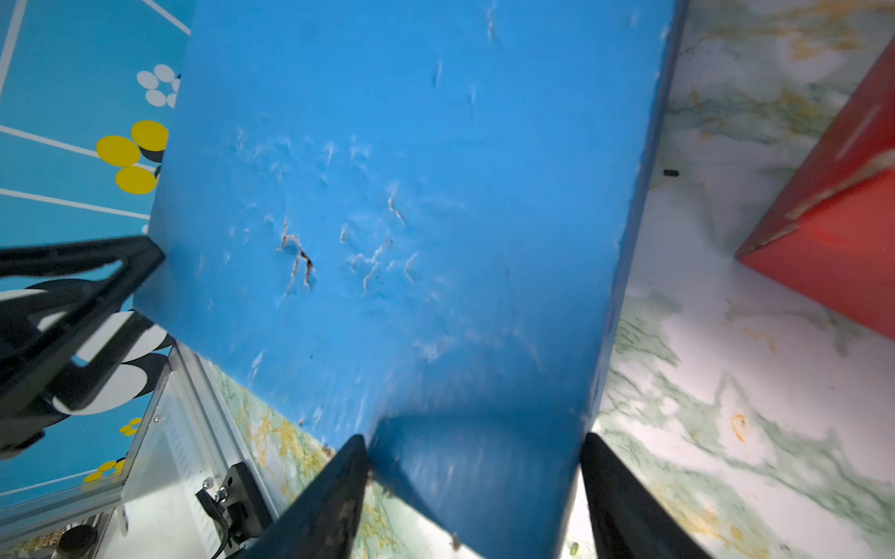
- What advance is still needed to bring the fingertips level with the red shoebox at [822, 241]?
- 1.6 centimeters
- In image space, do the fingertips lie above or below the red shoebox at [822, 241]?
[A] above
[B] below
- [B]
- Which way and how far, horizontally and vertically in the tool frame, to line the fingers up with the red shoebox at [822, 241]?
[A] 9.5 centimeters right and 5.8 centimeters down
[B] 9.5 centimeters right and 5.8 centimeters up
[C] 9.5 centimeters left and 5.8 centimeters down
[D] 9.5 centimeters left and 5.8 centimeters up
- [B]
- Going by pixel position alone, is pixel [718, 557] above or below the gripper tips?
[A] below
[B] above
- [A]
